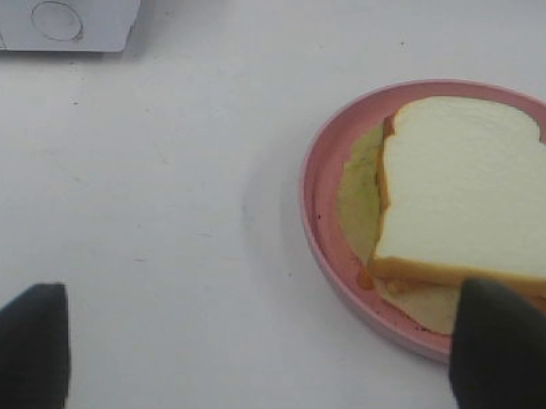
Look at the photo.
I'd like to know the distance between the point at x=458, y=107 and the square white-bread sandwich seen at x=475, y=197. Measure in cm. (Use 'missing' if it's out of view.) 7cm
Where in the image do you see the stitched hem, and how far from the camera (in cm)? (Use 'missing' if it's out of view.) missing
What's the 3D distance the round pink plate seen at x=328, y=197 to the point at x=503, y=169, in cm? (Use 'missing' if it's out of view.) 11cm
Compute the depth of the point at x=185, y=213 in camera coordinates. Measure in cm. 44cm
